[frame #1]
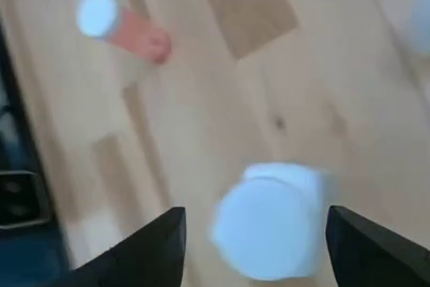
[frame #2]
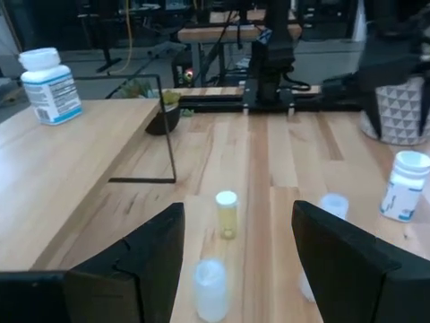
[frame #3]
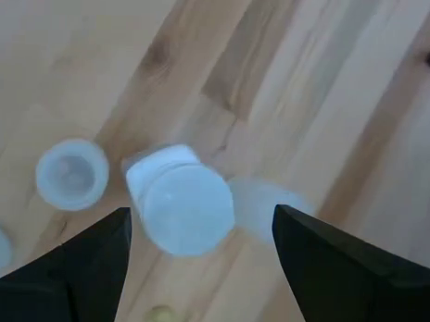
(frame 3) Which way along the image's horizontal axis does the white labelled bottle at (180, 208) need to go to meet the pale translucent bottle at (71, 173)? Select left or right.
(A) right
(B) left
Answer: B
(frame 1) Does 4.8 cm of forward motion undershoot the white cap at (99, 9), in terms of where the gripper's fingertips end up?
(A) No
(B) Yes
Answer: B
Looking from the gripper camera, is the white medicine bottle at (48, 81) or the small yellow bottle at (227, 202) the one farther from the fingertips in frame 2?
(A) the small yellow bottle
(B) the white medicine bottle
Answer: B
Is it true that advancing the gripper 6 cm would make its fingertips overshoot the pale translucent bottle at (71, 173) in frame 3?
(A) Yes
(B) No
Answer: A
